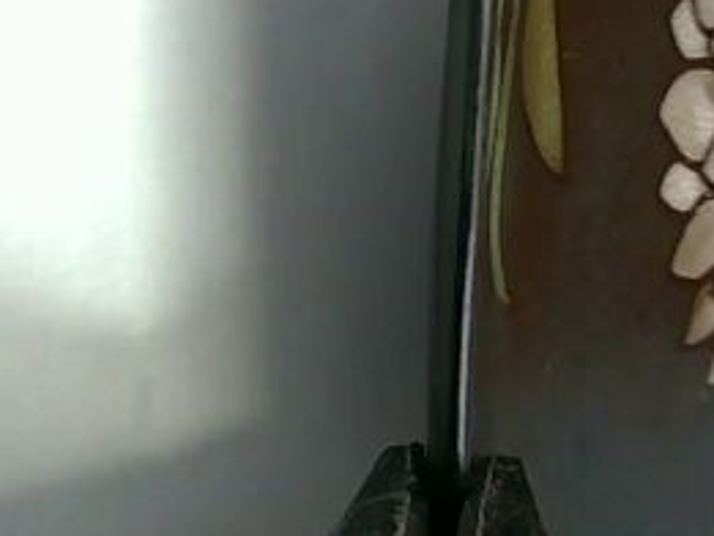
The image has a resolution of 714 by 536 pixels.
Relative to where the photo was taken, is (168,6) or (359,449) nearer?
(168,6)

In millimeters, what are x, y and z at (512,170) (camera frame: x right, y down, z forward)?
(21, -13, 142)

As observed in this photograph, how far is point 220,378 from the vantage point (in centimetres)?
13.6

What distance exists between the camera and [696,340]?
18.1 cm

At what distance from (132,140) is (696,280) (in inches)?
3.93

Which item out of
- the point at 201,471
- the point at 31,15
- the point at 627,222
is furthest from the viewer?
the point at 627,222

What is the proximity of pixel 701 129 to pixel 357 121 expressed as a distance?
0.063m

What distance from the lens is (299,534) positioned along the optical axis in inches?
5.85

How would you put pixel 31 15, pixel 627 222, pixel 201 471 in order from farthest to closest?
pixel 627 222
pixel 201 471
pixel 31 15

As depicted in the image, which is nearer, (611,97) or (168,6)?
(168,6)

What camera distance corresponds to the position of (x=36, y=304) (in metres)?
0.119

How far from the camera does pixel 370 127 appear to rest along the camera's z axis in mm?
144

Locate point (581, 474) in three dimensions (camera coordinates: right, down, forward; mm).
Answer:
(35, 33, 165)

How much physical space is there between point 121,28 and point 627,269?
0.085 meters

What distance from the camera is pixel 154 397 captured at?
13.0 cm

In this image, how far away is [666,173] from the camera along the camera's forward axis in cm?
16.8

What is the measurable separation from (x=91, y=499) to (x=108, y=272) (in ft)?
0.087

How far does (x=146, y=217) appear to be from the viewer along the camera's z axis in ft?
0.411

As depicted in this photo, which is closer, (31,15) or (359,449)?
(31,15)

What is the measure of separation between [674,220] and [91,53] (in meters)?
0.096

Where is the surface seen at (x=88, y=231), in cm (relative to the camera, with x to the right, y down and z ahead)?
(-2.8, -0.4, 12.1)

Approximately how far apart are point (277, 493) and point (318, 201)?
39 mm

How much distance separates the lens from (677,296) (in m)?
0.175
